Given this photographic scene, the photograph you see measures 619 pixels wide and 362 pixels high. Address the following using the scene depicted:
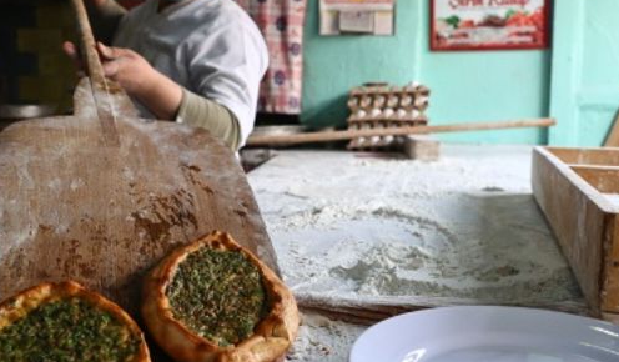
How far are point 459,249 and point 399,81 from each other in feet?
9.16

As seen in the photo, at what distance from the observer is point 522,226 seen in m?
1.68

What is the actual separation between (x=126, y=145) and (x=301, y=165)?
1.88 metres

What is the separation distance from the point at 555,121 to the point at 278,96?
178 centimetres

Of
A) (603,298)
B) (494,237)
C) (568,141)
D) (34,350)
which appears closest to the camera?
(34,350)

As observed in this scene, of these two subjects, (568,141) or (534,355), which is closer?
(534,355)

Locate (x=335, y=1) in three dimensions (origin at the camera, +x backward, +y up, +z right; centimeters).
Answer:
(-409, 121, 17)

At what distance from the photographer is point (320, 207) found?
1896mm

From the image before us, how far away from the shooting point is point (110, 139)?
1.21 meters

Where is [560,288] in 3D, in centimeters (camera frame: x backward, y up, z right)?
(-117, -21, 48)

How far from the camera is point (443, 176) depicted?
2.65m

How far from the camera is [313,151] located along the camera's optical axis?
3804mm

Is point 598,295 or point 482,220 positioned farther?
point 482,220

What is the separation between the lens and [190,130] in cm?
127

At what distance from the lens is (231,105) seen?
1654 millimetres

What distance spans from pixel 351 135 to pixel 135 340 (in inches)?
108

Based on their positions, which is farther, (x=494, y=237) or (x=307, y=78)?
(x=307, y=78)

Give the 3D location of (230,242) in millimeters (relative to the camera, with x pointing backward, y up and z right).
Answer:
(-1029, -106, -136)

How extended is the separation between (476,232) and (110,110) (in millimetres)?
977

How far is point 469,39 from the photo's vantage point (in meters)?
4.07

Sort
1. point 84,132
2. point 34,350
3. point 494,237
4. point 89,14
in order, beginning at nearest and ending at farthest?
point 34,350, point 84,132, point 494,237, point 89,14

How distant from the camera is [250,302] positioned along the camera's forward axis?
94cm

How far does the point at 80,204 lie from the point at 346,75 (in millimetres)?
3263
